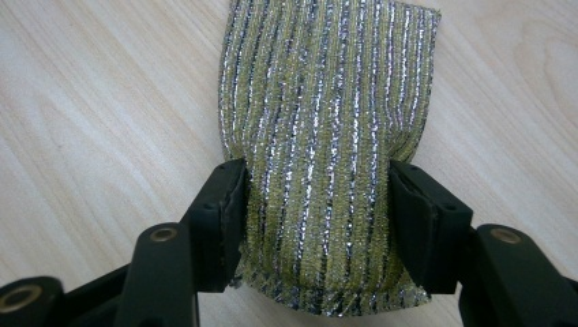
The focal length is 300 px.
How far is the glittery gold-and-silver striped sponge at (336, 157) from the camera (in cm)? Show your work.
True size: about 6.3 cm
Opposite edges: (225, 153), (407, 160)
Size in the image = sqrt((407 - 225)^2 + (160 - 153)^2) = 182 px
Distance = focal length * true size / size in the image = 300 * 6.3 / 182 = 10.4 cm
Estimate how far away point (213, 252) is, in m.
0.072
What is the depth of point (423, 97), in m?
0.105
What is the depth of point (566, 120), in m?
0.131
